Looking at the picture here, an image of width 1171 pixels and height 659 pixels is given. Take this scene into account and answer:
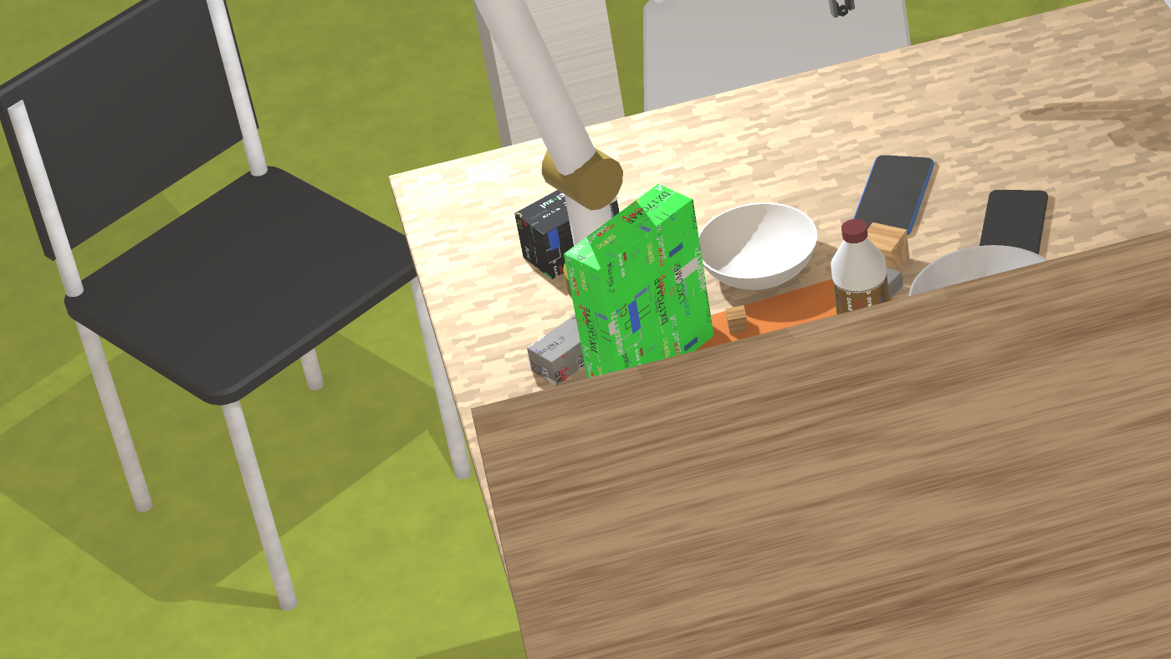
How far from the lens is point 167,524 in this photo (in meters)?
4.911

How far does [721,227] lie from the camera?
3.762 m

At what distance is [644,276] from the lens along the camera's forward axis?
350.7 centimetres

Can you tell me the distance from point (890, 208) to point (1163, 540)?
0.731 metres

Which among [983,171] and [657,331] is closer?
[657,331]

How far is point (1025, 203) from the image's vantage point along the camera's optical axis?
12.310 feet

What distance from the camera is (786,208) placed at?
12.310 feet

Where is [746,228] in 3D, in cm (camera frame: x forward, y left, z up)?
(377.2, -20.4, 12.7)

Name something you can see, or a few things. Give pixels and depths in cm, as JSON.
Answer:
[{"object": "bowl", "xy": [757, 245], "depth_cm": 376.8}]

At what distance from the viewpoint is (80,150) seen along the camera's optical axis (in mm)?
4567

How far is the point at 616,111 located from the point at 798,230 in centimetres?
161.4

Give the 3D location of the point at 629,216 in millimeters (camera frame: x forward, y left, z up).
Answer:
(3512, -52, 133)

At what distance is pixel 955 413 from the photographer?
119.29 inches

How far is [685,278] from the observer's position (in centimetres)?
356.6

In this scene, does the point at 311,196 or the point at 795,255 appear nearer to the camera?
the point at 795,255

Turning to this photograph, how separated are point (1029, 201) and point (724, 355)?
3.128ft

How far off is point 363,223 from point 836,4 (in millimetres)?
1142

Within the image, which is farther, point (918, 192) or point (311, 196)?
point (311, 196)
